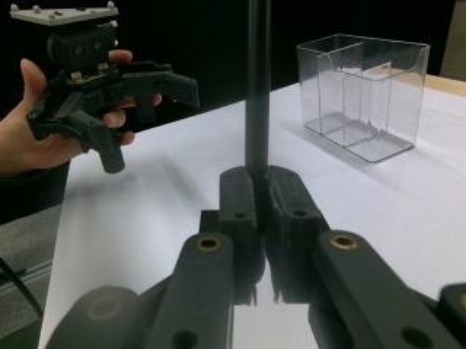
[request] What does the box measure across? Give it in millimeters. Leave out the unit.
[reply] 124
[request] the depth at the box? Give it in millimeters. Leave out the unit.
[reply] 320
